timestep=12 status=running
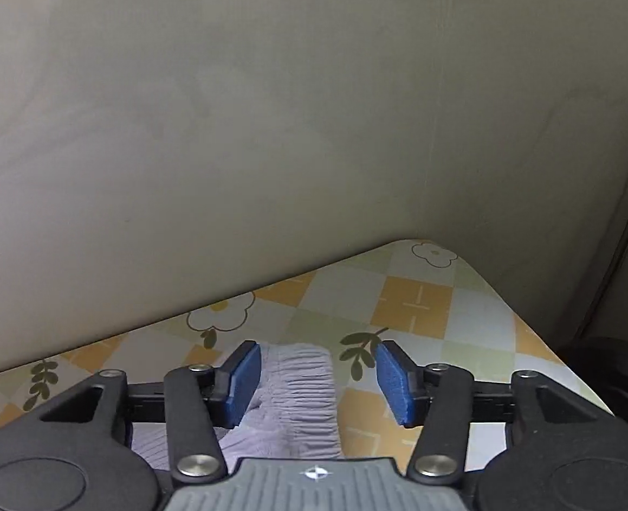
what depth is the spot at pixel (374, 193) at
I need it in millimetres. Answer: 304
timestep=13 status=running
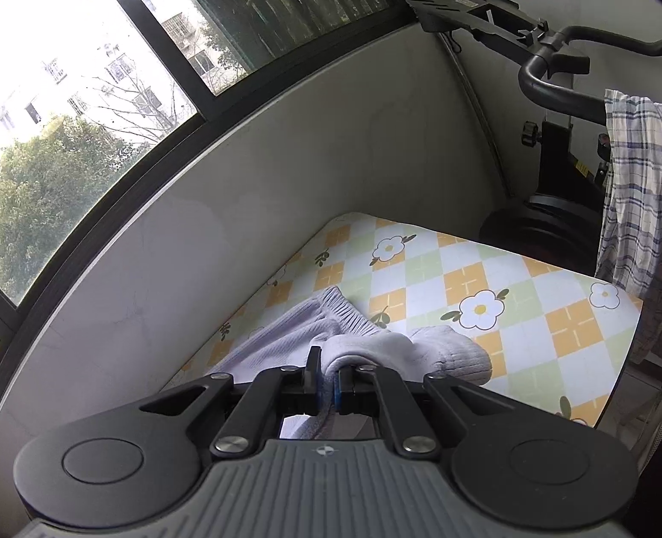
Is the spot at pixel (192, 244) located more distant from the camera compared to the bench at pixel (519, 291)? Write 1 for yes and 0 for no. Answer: 1
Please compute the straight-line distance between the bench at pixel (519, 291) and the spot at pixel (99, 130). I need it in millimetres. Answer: 809
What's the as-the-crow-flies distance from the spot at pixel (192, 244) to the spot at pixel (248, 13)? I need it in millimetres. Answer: 603
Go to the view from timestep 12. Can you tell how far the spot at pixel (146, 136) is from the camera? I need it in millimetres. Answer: 203
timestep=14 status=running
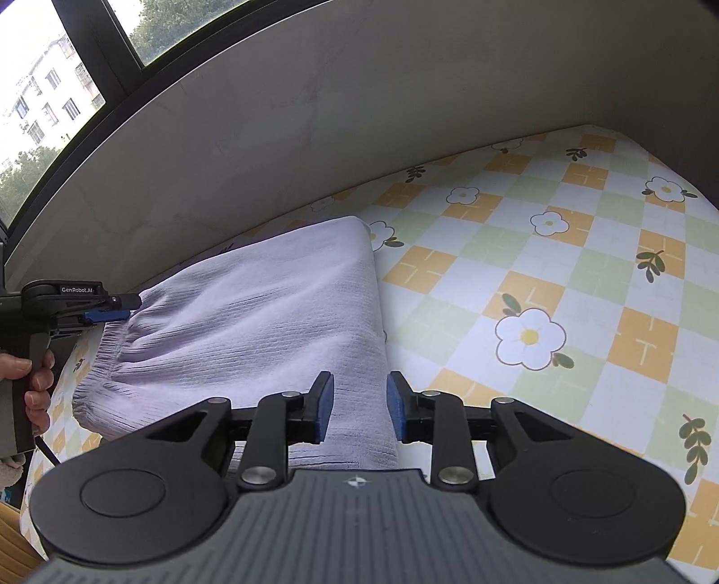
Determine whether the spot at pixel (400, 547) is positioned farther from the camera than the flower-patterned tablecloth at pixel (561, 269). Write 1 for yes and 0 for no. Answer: 0
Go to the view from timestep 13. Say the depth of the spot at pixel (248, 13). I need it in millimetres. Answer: 596
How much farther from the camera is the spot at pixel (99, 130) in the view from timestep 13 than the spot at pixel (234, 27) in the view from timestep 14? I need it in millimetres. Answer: 145
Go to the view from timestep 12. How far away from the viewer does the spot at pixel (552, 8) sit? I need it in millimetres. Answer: 268
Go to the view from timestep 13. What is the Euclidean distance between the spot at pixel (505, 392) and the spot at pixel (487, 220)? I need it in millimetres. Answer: 627
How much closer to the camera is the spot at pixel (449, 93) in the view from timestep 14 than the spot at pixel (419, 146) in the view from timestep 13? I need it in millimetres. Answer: 378
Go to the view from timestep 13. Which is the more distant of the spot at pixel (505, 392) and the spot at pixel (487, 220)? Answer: spot at pixel (487, 220)
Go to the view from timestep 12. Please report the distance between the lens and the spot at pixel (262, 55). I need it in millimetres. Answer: 205
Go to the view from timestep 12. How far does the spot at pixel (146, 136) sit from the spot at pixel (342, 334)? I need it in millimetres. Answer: 177
